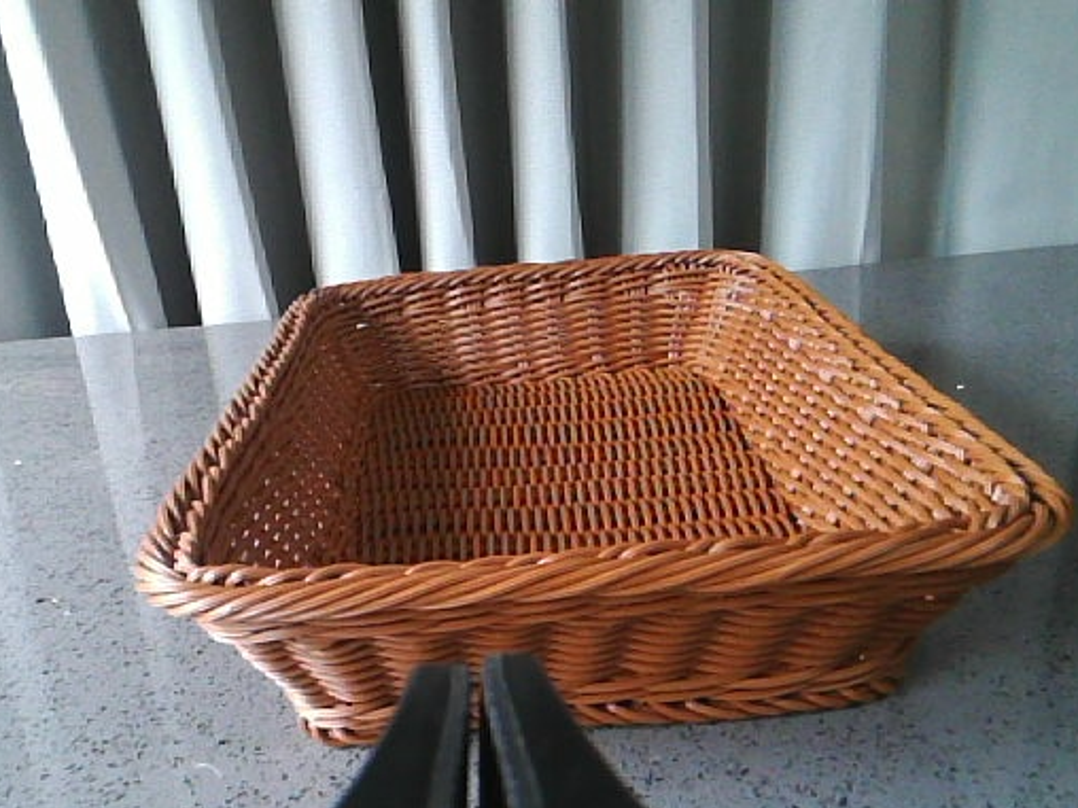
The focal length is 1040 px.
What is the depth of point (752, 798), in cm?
27.6
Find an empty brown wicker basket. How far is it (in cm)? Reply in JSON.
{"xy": [603, 560], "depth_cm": 25.8}
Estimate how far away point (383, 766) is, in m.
0.09
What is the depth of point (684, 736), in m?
0.30
